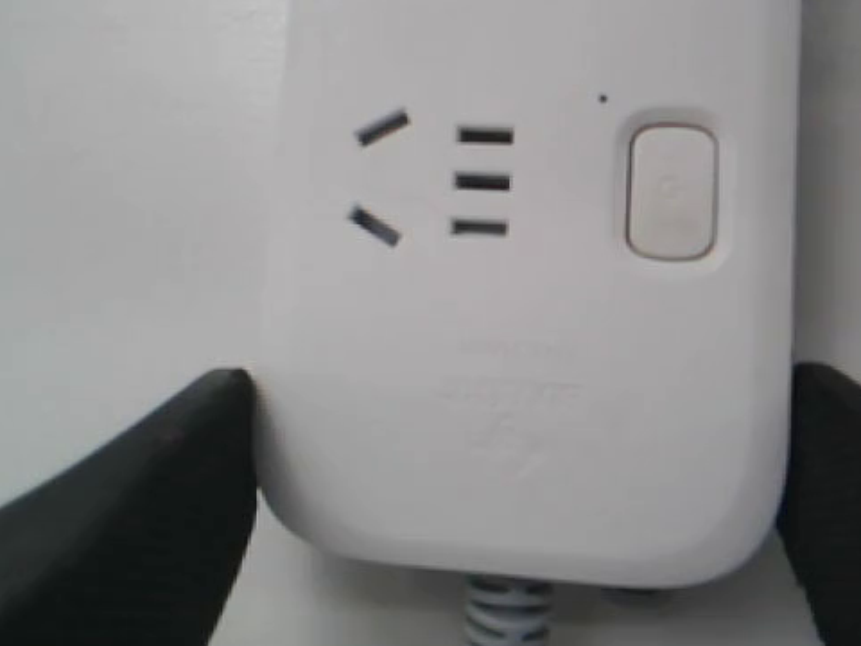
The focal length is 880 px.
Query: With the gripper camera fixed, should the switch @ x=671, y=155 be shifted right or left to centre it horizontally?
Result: Left.
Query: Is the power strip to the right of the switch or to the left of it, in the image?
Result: Left.
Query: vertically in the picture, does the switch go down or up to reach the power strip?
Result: Down.
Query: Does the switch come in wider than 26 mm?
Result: No.
